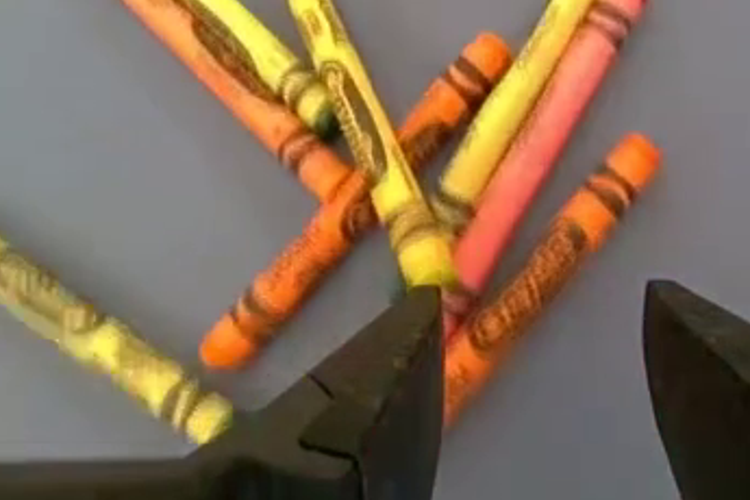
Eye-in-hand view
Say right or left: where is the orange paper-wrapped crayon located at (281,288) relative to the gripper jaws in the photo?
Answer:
left
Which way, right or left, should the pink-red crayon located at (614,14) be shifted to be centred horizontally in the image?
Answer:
left
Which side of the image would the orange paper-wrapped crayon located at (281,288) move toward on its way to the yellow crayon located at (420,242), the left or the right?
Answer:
right
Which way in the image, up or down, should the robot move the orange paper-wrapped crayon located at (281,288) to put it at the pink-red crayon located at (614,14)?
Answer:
up
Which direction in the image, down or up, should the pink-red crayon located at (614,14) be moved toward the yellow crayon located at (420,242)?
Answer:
down
